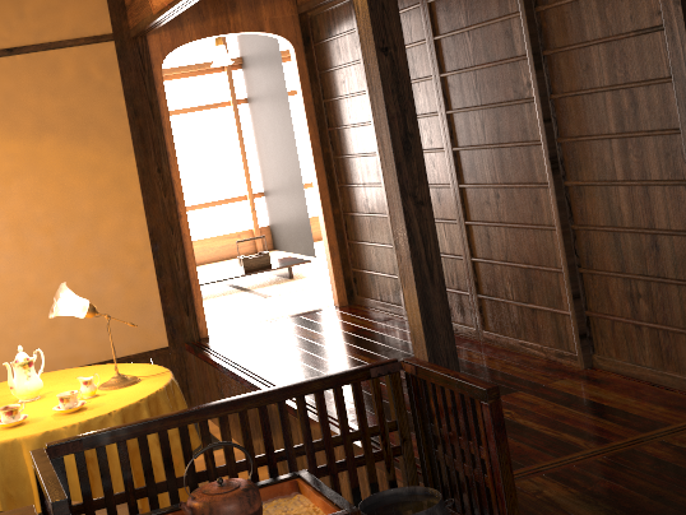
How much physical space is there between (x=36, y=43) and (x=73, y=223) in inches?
45.5

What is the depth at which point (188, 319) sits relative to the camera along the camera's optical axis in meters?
7.35

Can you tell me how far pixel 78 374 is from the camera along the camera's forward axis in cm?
552

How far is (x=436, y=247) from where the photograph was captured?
366cm

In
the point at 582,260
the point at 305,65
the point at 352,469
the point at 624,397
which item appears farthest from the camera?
the point at 305,65

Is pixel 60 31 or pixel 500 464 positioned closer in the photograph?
pixel 500 464

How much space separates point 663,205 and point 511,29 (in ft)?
3.76

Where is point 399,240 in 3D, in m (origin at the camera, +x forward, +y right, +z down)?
(3.68, 0.18, -0.06)

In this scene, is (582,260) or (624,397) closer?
(624,397)

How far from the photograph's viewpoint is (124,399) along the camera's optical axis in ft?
15.7

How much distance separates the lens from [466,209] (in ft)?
19.2

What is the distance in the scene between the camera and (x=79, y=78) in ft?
23.0

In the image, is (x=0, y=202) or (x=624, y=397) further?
(x=0, y=202)

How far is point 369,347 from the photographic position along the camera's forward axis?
6284 mm

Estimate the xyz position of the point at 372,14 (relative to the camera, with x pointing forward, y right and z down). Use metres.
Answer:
(3.54, 0.10, -0.77)

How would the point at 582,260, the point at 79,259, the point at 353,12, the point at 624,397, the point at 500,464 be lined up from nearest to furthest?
the point at 500,464 → the point at 624,397 → the point at 582,260 → the point at 353,12 → the point at 79,259

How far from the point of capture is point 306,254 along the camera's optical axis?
10955 mm

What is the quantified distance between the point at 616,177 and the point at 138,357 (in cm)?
368

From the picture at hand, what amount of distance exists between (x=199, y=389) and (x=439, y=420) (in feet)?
12.9

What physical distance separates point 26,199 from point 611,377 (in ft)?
12.5

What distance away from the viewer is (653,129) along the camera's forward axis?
436cm

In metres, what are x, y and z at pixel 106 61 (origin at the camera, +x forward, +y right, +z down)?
(7.07, -1.51, -1.25)

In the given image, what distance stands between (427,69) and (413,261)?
2513 mm
